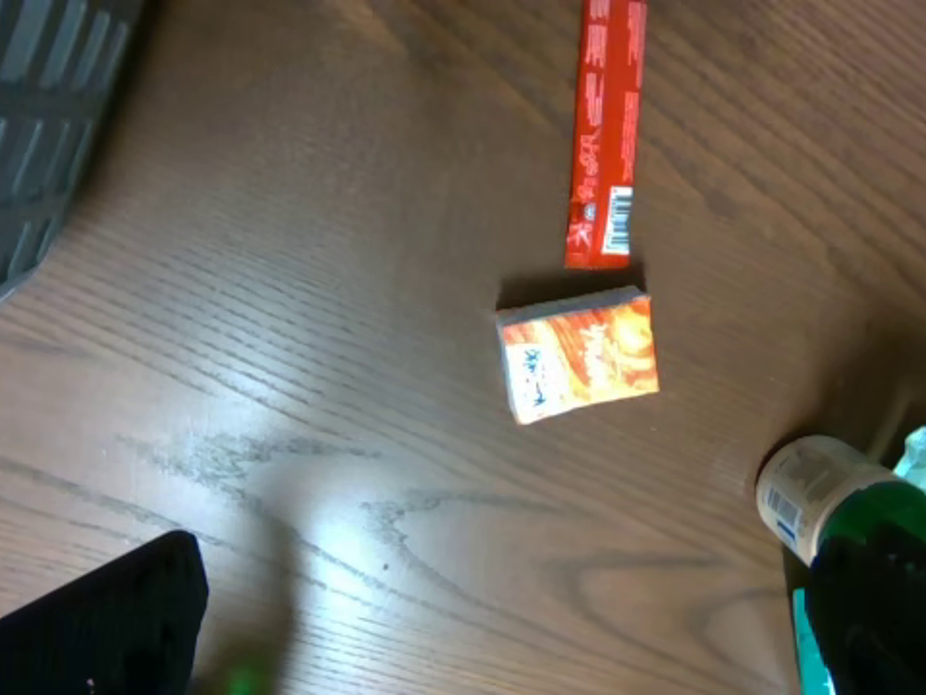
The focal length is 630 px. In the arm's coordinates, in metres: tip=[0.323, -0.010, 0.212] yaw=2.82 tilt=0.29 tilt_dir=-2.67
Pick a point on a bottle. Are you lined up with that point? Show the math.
Bottle: at (828, 495)
Spot straight below the gripper: (407, 304)
Gap right in the image ≈ 0.205 m
Gap up in the image ≈ -0.094 m
Image right, in the arm's axes = (cos(yaw), sin(yaw)) = (cos(2.82), sin(2.82)) = (-0.949, 0.316)
Image up, in the arm's axes = (-sin(yaw), cos(yaw)) = (-0.316, -0.949)
Move = gap right × image right + gap up × image up = 0.205 × (-0.949, 0.316) + (-0.094) × (-0.316, -0.949) = (-0.165, 0.154) m
Goal = tip + move = (0.323, -0.010) + (-0.165, 0.154) = (0.158, 0.144) m
Distance to move = √((-0.165)² + 0.154²) = 0.226 m
Lined up (within 0.02 m)? 0.226 ≥ 0.02, so no
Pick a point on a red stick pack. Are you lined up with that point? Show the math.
Red stick pack: at (597, 141)
Spot straight below the gripper: (407, 304)
Gap right in the image ≈ 0.089 m
Gap up in the image ≈ 0.077 m
Image right, in the arm's axes = (cos(yaw), sin(yaw)) = (cos(2.82), sin(2.82)) = (-0.949, 0.316)
Image up, in the arm's axes = (-sin(yaw), cos(yaw)) = (-0.316, -0.949)
Move = gap right × image right + gap up × image up = 0.089 × (-0.949, 0.316) + 0.077 × (-0.316, -0.949) = (-0.109, -0.045) m
Goal = tip + move = (0.323, -0.010) + (-0.109, -0.045) = (0.214, -0.055) m
Distance to move = √((-0.109)² + (-0.045)²) = 0.118 m
Lined up (within 0.02 m)? 0.118 ≥ 0.02, so no
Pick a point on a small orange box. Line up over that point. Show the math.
Small orange box: at (575, 340)
Spot straight below the gripper: (407, 304)
Gap right in the image ≈ 0.076 m
Gap up in the image ≈ -0.014 m
Image right, in the arm's axes = (cos(yaw), sin(yaw)) = (cos(2.82), sin(2.82)) = (-0.949, 0.316)
Image up, in the arm's axes = (-sin(yaw), cos(yaw)) = (-0.316, -0.949)
Move = gap right × image right + gap up × image up = 0.076 × (-0.949, 0.316) + (-0.014) × (-0.316, -0.949) = (-0.068, 0.037) m
Goal = tip + move = (0.323, -0.010) + (-0.068, 0.037) = (0.255, 0.027) m
Distance to move = √((-0.068)² + 0.037²) = 0.077 m
Lined up before moving (within 0.02 m)? 0.077 ≥ 0.02, so no
